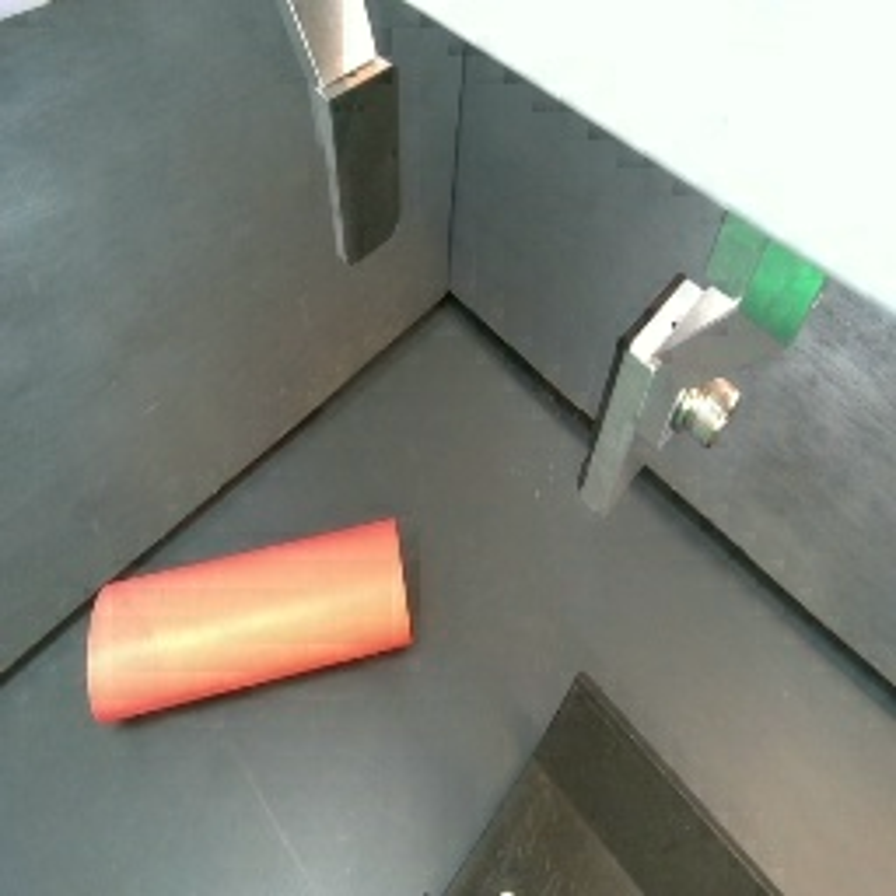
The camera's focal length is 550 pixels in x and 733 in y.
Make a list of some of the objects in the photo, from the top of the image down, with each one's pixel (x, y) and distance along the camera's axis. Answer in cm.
- orange cylinder: [162, 638]; 25.7 cm
- black tray: [593, 813]; 24.6 cm

